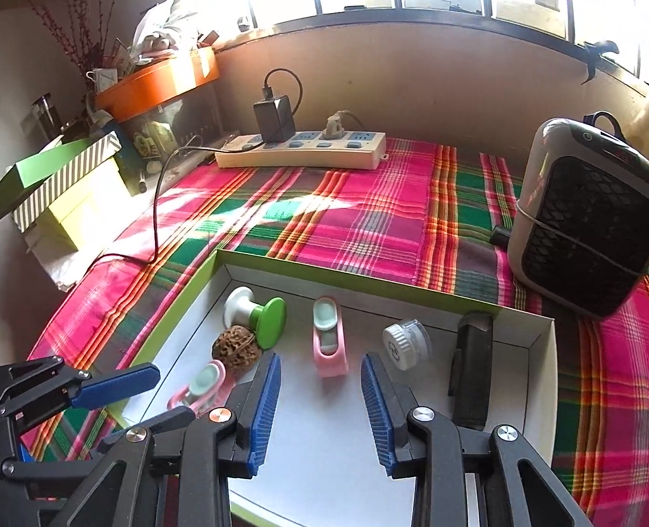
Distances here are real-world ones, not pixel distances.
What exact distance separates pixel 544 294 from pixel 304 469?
0.20m

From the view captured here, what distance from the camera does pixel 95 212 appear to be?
361 millimetres

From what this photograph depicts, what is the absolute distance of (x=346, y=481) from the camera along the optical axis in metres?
0.12

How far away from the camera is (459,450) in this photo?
0.06 meters

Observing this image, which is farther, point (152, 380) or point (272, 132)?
point (272, 132)

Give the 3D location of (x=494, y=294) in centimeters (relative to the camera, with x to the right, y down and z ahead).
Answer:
(12.8, 2.1, 18.8)

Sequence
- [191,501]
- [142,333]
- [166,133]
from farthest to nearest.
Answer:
[166,133], [142,333], [191,501]

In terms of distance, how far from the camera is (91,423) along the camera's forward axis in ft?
0.48

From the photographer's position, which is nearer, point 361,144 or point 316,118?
point 361,144

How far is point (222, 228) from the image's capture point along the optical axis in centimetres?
29.3

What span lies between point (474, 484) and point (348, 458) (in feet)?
0.24

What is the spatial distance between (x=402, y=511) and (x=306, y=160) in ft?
1.23

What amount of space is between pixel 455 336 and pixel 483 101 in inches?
15.03

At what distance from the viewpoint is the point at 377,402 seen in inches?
3.35

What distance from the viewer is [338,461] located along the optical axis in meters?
0.13

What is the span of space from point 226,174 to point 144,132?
0.25m

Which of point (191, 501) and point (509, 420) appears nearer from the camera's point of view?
point (191, 501)

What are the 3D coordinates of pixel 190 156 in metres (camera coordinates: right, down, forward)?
(-0.266, -0.220, 0.505)

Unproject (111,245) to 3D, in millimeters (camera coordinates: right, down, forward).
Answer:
(-298, -32, 321)

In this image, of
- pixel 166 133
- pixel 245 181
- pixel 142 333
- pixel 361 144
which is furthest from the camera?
pixel 166 133

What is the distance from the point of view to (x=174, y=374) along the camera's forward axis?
17.4 cm

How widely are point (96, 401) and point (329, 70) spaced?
1.753 feet

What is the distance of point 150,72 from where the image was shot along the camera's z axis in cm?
33.4
